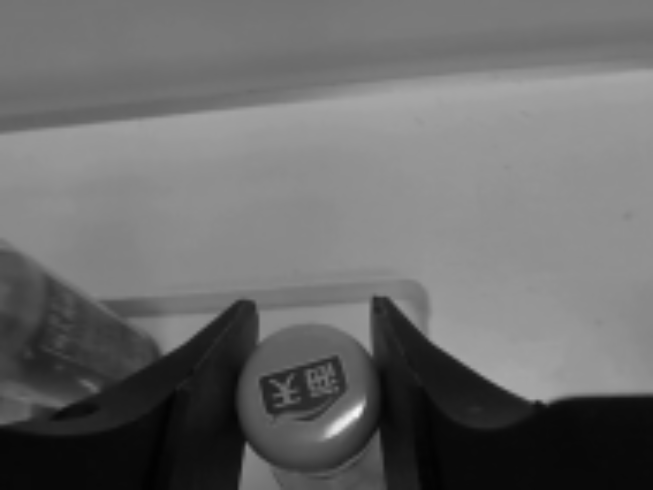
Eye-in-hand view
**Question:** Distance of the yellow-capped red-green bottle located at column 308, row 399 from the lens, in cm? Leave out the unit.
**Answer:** 10.0

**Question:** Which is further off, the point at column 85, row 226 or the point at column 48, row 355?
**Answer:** point at column 85, row 226

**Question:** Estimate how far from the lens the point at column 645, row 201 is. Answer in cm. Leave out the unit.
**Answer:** 39.5

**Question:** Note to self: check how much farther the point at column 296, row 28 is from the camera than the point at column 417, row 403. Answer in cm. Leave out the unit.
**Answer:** 36.7

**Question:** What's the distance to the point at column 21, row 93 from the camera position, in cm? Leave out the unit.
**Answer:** 50.0

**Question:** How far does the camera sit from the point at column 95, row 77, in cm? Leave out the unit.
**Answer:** 48.5

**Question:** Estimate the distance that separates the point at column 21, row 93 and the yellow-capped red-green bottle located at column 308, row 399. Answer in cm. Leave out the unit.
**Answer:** 52.5

